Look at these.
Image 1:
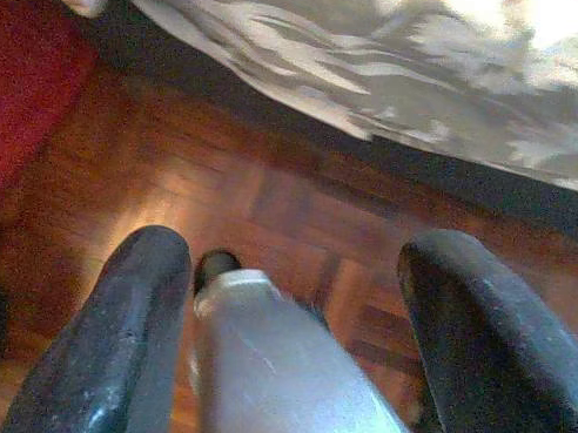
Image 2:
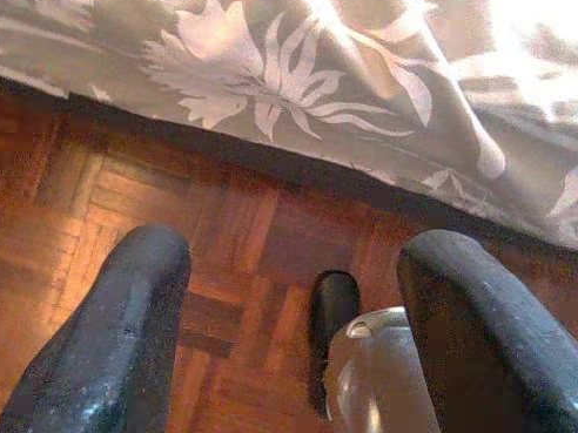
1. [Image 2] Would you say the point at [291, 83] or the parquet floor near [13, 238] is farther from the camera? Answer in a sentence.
The parquet floor near [13, 238] is more distant.
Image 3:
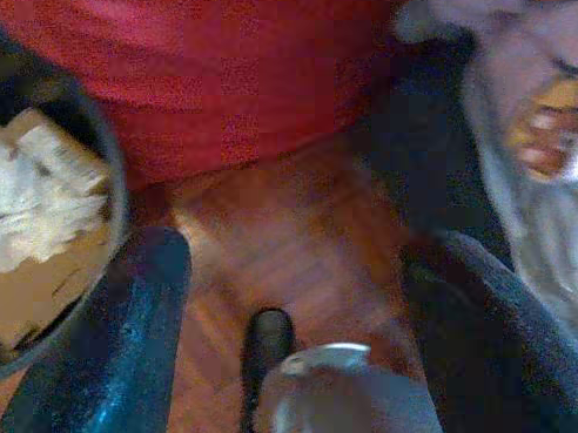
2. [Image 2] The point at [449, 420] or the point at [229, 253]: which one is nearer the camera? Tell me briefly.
The point at [449, 420], I think.
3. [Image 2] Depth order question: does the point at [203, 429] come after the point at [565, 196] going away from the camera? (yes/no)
Yes.
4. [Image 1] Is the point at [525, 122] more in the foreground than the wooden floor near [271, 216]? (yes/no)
Yes.
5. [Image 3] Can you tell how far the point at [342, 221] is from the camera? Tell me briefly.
Estimated at 27.3 inches.
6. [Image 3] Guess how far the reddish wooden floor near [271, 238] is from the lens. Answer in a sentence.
I'd estimate 26.7 inches.
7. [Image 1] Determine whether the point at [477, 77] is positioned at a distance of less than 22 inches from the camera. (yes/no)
Yes.
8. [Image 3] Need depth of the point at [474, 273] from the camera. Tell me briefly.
Approximately 3.2 inches.
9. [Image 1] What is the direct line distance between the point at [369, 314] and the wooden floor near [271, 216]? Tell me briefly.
Around 7.8 inches, point to point.
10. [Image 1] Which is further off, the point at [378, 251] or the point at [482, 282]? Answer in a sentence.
It's the point at [378, 251].
